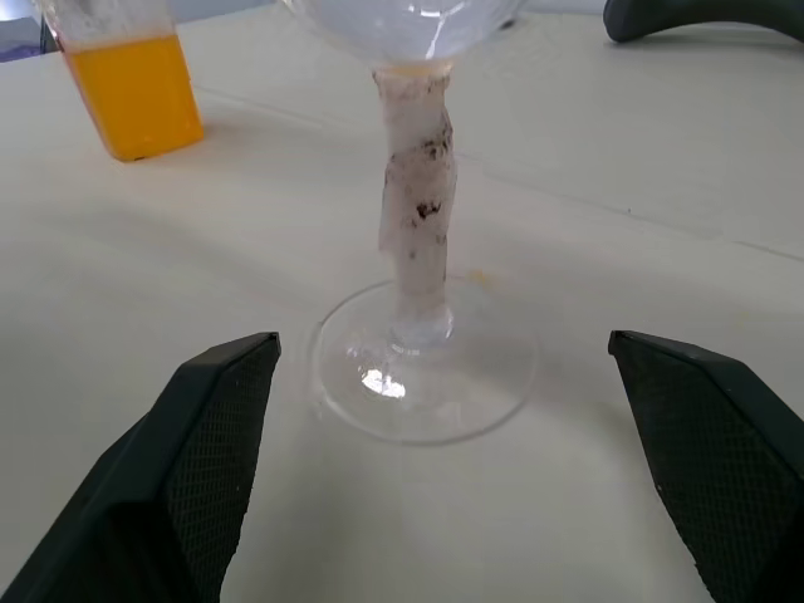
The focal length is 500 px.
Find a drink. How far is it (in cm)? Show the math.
Location: (127, 97)
Endpoints: (87, 108), (189, 81)
Span in the image = √((189 - 87)² + (108 - 81)²) = 106 px
True span ≈ 5.6 cm
Depth = focal length × true span / span in the image = 500 × 5.6 / 106 = 26.4 cm
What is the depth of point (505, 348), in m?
0.14
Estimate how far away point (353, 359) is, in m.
0.14
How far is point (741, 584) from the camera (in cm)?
6.4
